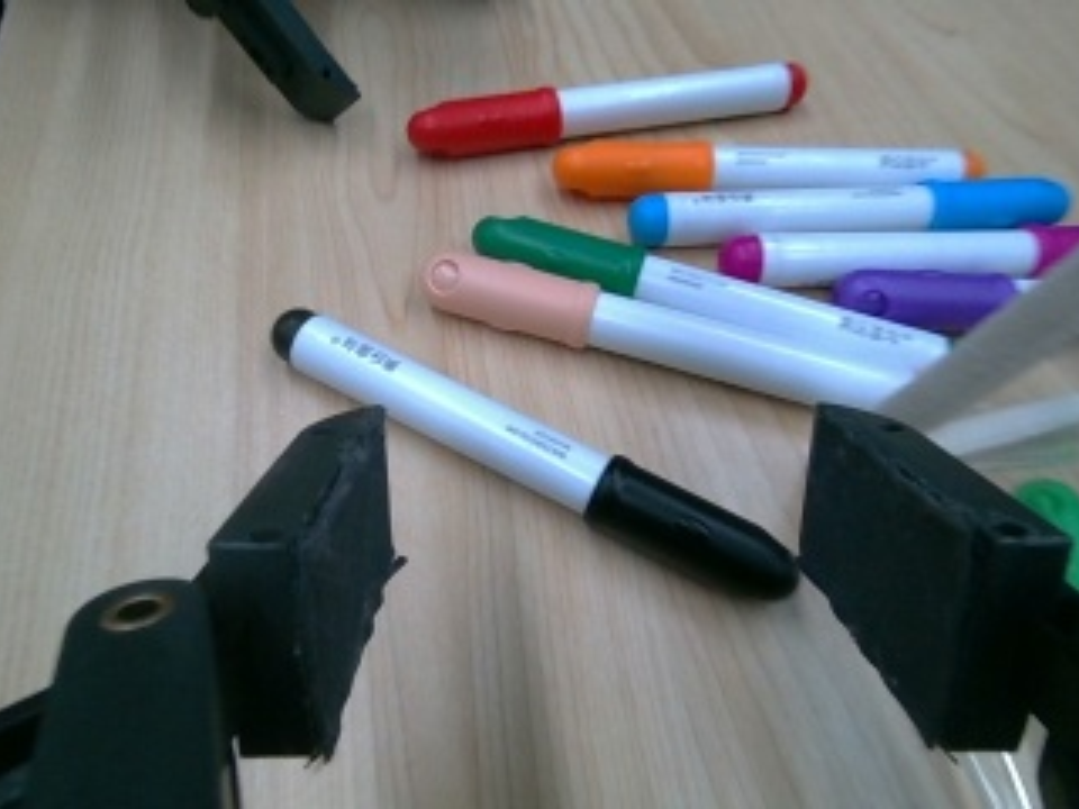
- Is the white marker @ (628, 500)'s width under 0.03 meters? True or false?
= true
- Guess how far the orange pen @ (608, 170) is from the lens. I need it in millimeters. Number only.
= 216
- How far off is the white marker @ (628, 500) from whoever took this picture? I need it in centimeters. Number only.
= 15.9
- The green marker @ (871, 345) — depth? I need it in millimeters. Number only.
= 185
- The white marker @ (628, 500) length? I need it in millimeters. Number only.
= 136
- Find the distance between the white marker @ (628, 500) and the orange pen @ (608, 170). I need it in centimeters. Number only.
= 10.6
